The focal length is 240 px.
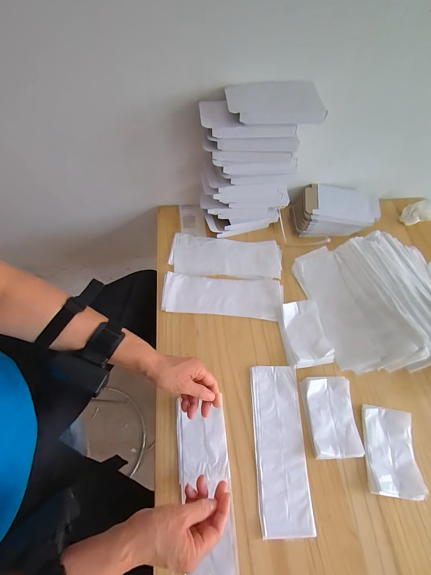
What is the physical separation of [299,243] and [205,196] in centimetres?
25.8

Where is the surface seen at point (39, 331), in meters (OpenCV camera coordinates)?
(-0.220, 0.057, 0.313)

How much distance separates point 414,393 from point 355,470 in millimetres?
185

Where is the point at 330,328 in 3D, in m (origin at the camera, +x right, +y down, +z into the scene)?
(0.244, 0.088, 0.502)

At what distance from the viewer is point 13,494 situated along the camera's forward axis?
288mm

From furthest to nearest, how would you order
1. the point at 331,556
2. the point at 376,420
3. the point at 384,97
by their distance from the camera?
the point at 384,97
the point at 376,420
the point at 331,556

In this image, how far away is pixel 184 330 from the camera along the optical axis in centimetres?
49.8

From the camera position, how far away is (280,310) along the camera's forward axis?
0.510 metres

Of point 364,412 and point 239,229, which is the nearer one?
point 364,412

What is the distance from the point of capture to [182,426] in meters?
0.410

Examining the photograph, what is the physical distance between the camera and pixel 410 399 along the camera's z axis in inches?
17.13

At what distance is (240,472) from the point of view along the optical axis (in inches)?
15.33

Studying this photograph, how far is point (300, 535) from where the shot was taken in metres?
0.343

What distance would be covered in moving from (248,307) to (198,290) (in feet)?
0.380

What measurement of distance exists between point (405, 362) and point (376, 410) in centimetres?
10.0

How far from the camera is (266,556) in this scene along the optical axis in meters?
0.335

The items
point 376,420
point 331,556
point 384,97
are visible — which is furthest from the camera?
point 384,97

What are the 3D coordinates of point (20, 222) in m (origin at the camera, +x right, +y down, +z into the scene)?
(-0.519, -0.169, 0.679)

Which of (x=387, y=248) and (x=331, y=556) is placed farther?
(x=387, y=248)

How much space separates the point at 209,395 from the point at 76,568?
0.727 feet

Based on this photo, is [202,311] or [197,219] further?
[197,219]

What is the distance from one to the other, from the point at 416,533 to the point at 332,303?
0.385 meters

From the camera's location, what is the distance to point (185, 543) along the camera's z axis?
0.266 meters
